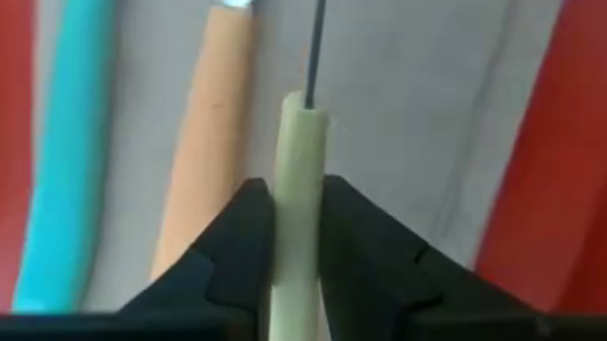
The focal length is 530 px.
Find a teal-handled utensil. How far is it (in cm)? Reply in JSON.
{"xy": [61, 237], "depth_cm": 14.9}
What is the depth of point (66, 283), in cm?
15.4
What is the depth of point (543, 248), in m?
0.108
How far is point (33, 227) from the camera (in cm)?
15.3
